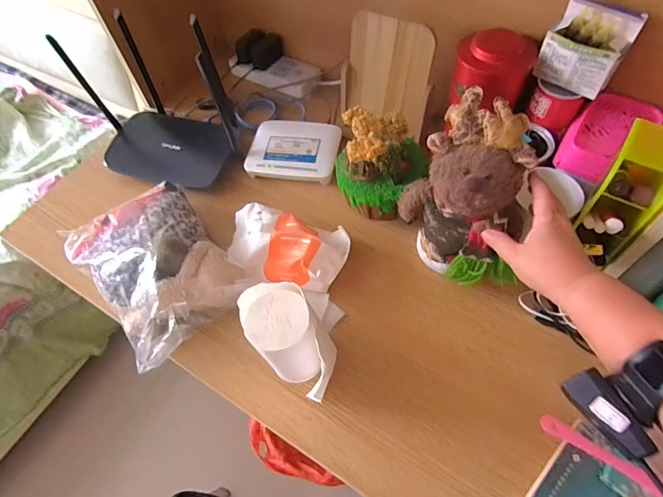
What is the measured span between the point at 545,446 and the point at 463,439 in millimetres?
87

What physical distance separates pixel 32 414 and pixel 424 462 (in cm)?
120.1

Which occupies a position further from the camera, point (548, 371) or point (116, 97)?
point (116, 97)

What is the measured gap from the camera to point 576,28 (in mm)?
502

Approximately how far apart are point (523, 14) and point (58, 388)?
1442 mm

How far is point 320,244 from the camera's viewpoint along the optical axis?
0.552m

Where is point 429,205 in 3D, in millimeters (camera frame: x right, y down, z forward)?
(121, -53, 505)

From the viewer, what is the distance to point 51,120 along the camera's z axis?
3.702 feet

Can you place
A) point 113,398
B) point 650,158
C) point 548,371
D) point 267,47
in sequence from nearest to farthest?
point 650,158, point 548,371, point 267,47, point 113,398

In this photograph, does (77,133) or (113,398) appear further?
(113,398)

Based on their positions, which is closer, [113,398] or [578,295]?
[578,295]

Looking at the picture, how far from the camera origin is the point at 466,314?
21.30 inches

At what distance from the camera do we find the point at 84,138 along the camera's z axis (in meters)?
1.067

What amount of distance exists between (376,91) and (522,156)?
303mm

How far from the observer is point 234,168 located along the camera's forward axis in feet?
2.245

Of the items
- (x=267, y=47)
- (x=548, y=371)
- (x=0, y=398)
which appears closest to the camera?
(x=548, y=371)

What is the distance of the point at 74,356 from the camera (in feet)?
3.876

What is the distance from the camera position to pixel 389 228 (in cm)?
62.0

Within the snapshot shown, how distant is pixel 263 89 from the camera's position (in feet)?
2.652

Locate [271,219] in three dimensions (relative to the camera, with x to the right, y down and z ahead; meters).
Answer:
(-0.084, -0.040, 0.567)

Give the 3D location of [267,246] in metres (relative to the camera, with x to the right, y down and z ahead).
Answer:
(-0.087, -0.003, 0.559)

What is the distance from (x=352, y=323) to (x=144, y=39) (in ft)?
2.085

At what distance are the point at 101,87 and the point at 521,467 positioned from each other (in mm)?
1199
